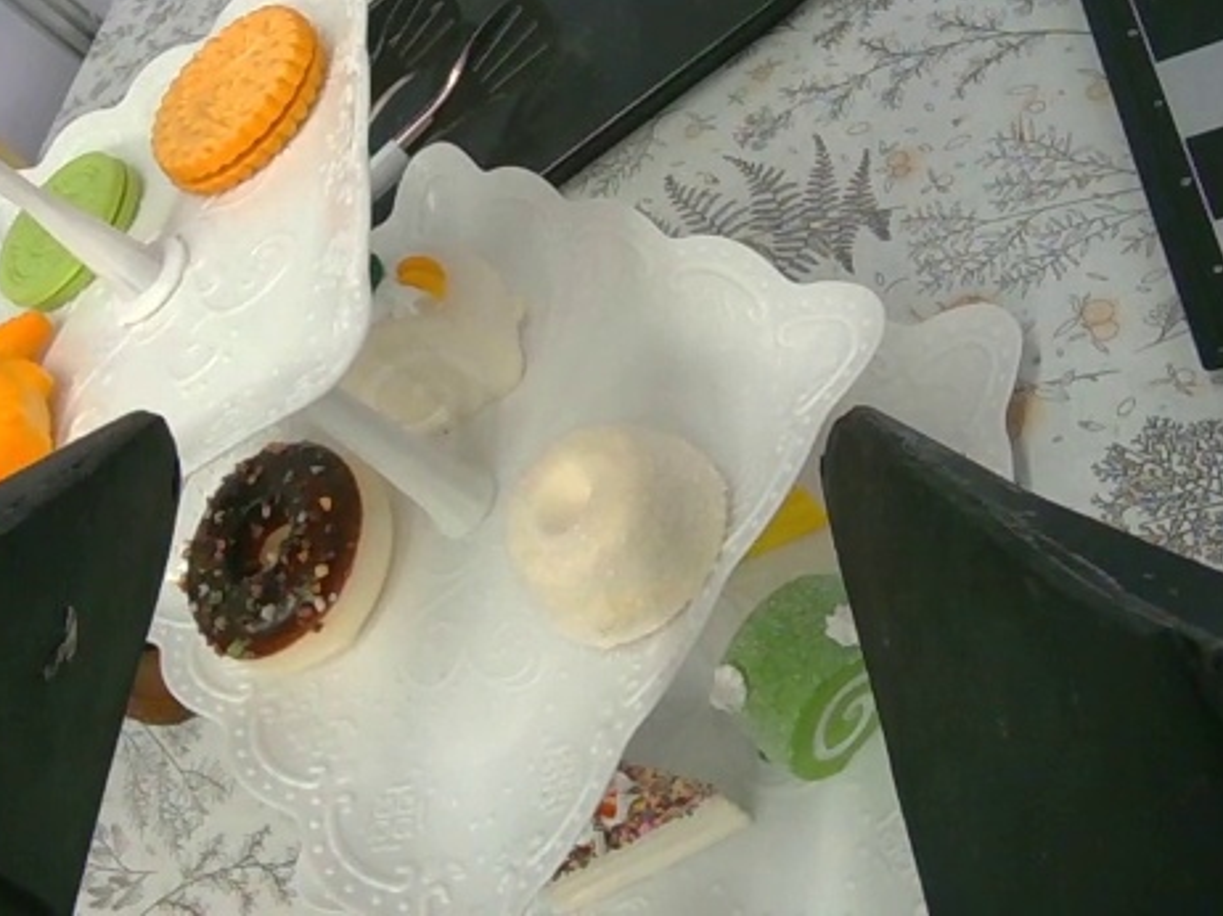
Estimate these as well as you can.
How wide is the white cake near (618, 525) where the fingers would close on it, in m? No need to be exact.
0.05
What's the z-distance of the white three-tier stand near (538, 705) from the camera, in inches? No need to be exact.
11
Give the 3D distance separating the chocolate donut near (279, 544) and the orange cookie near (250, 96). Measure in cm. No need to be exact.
15
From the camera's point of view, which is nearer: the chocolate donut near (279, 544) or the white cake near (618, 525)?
white cake
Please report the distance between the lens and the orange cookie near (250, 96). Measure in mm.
253
